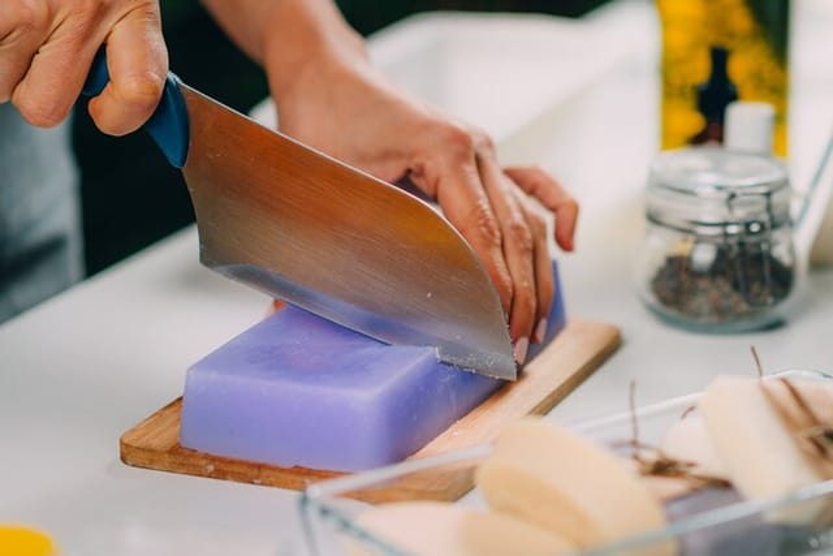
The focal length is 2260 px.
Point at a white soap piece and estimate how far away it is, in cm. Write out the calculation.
Position in the image: (758, 445)
Edge pixels: (713, 382), (810, 521)
Span in the image = √((810 - 713)² + (521 - 382)²) = 169 px
True span ≈ 6.9 cm
Distance = focal length · true span / span in the image = 2260 · 6.9 / 169 = 92.3 cm
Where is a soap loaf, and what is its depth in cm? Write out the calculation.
Position in the image: (326, 396)
Edge pixels: (182, 406), (562, 326)
Span in the image = √((562 - 182)² + (406 - 326)²) = 388 px
True span ≈ 18.6 cm
Distance = focal length · true span / span in the image = 2260 · 18.6 / 388 = 108.3 cm
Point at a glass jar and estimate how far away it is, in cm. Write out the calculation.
Position in the image: (717, 240)
Edge pixels: (713, 147), (721, 331)
Span in the image = √((721 - 713)² + (331 - 147)²) = 184 px
True span ≈ 9.9 cm
Distance = focal length · true span / span in the image = 2260 · 9.9 / 184 = 121.6 cm
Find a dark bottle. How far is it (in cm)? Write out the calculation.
Position in the image: (715, 99)
Edge pixels: (708, 142), (723, 48)
Span in the image = √((723 - 708)² + (142 - 48)²) = 95 px
True span ≈ 6.0 cm
Distance = focal length · true span / span in the image = 2260 · 6.0 / 95 = 142.7 cm
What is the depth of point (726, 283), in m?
1.217
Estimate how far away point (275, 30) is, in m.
1.371
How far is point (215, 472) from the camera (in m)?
1.077
